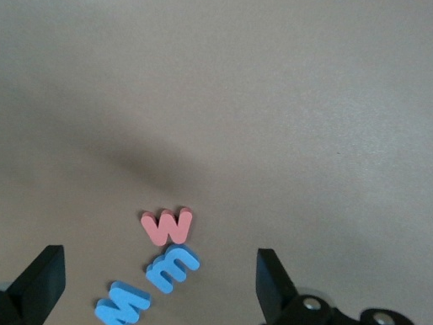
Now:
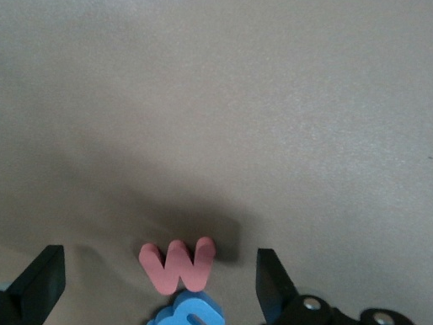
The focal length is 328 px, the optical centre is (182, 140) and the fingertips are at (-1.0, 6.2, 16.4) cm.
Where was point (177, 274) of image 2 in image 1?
[166, 233]
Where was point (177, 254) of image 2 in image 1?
[166, 219]
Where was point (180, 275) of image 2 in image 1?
[169, 233]
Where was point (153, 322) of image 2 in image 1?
[151, 265]
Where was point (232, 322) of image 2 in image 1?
[204, 265]
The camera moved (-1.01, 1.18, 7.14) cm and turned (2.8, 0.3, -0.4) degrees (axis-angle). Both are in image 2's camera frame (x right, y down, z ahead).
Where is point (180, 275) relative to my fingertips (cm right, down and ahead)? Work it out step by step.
In image 1: (169, 233)
Lens distortion: small
Without the rotation = (169, 233) rotated by (-2.8, -0.3, 0.4) degrees = (166, 250)
Shift in y = 250 - 275 = -25 px
Pixels from centre = 250 - 140 = 110 px
Depth = (focal length * move down - pixels from centre * move ahead) / shift = (328 * 1.18 - 110 * 7.14) / (-25) = (387.04 - 785.4) / (-25) = -398.36 / (-25) = 15.9 cm
Right of the camera = (x - centre x) * depth / focal length = (180 - 182) * 15.9 / 328 = -0.1 cm
Down from the camera = (y - centre y) * depth / focal length = (275 - 140) * 15.9 / 328 = 6.5 cm
From the fingertips = (right, down, depth) - fingertips = (-0.1, 6.5, 15.9) - (-1.0, 6.2, 16.4) = (0.9, 0.3, -0.5) cm
If I closed now, would that point be between the fingertips? yes
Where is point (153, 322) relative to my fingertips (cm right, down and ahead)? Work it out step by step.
In image 1: (151, 265)
Lens distortion: small
Without the rotation = (151, 265) rotated by (-2.8, -0.3, 0.4) degrees = (148, 284)
Shift in y = 284 - 322 = -38 px
Pixels from centre = 284 - 140 = 144 px
Depth = (focal length * move down - pixels from centre * move ahead) / shift = (328 * 1.18 - 144 * 7.14) / (-38) = (387.04 - 1028.16) / (-38) = -641.12 / (-38) = 16.9 cm
Right of the camera = (x - centre x) * depth / focal length = (153 - 182) * 16.9 / 328 = -1.5 cm
Down from the camera = (y - centre y) * depth / focal length = (322 - 140) * 16.9 / 328 = 9.4 cm
From the fingertips = (right, down, depth) - fingertips = (-1.5, 9.4, 16.9) - (-1.0, 6.2, 16.4) = (-0.5, 3.2, 0.5) cm
If I closed now, would that point be between the fingertips? no
